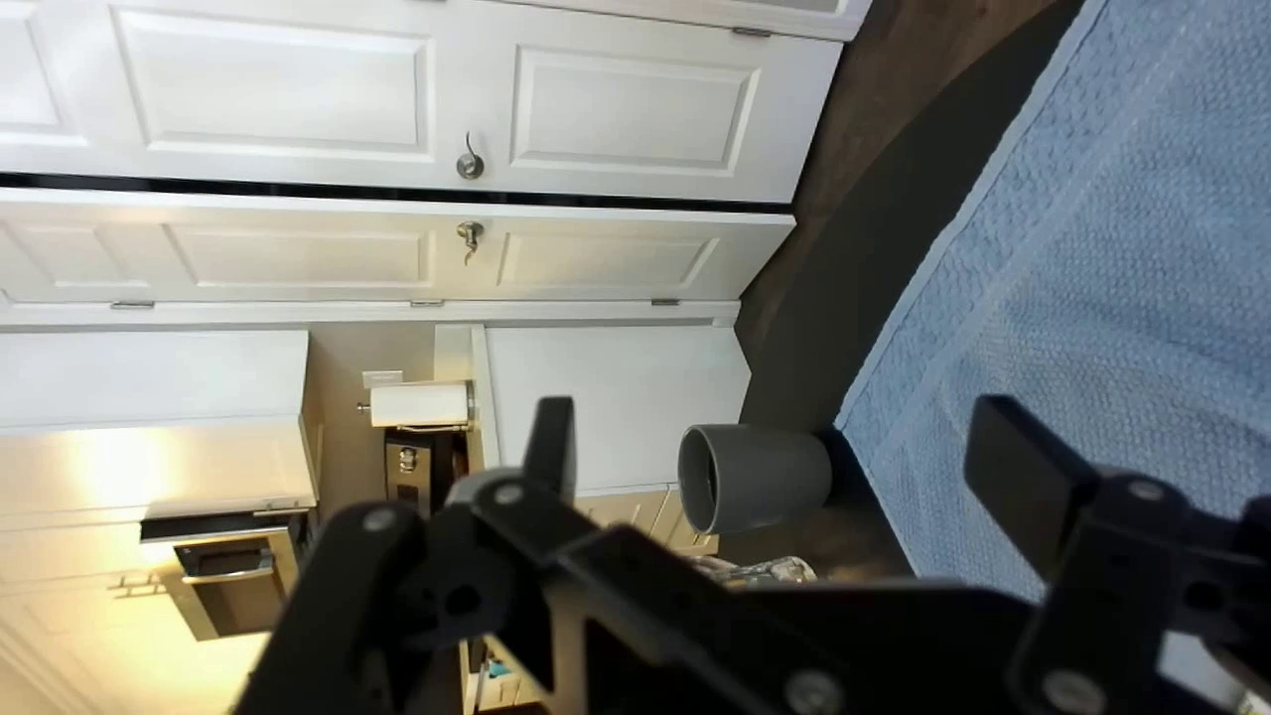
### How about the grey mug, does it exceed 40 millimetres across? Return a boolean.
True

### Length of the grey mug (longest side)? (Unit: millimetres) Roughly is fine.
130

### In this picture, how far from the camera is the grey mug? (Unit: millimetres) Roughly is fine.
577

